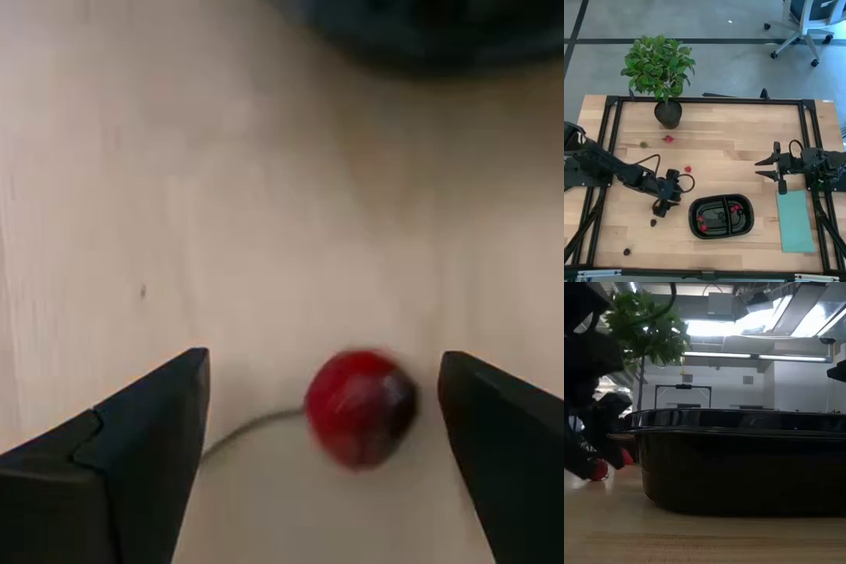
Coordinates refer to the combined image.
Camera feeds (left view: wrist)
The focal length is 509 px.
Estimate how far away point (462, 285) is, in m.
0.132
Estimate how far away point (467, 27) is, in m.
0.115
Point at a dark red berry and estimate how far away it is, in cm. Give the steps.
Position in the image: (358, 409)
Endpoints: (321, 446), (399, 367)
Apparent size = √((399 − 321)² + (446 − 367)²) = 111 px
Real size ≈ 2.5 cm
Depth = focal length × real size / apparent size = 509 × 2.5 / 111 = 11.5 cm
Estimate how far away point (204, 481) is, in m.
0.125
